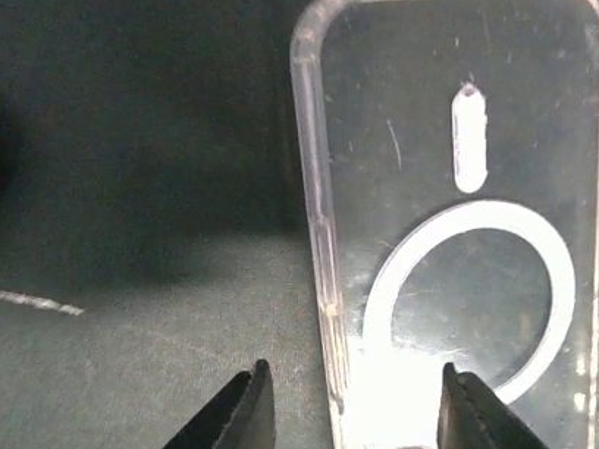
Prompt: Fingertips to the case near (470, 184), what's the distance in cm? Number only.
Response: 5.6

